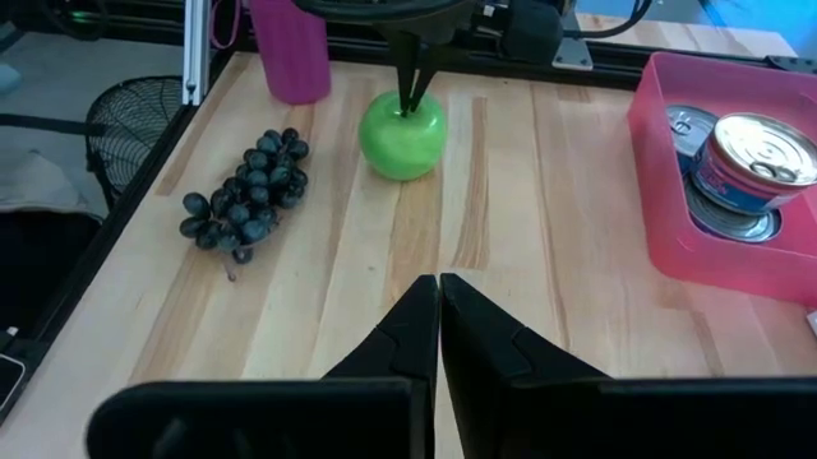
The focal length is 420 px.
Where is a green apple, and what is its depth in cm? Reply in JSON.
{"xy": [401, 140], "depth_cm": 35.5}
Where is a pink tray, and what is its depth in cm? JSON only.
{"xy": [770, 269], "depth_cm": 31.4}
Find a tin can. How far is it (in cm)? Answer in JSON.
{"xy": [756, 167], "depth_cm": 32.8}
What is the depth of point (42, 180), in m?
0.643
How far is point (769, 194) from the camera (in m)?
0.330
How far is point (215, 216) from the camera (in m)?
0.333
